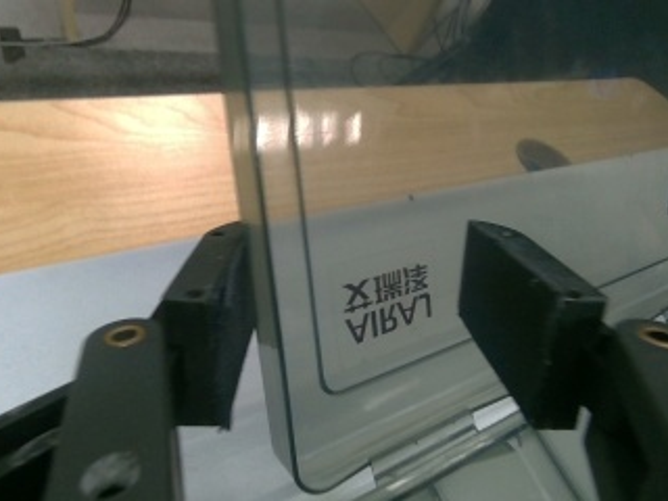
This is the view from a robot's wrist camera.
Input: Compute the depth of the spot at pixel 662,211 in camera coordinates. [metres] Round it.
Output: 0.21 metres
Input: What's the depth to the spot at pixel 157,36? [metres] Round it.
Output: 1.33 metres
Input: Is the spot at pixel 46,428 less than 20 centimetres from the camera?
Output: Yes
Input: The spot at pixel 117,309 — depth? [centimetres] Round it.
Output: 14 centimetres
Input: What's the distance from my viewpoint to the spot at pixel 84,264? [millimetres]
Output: 140 millimetres
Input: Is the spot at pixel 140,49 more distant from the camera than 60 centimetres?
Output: Yes
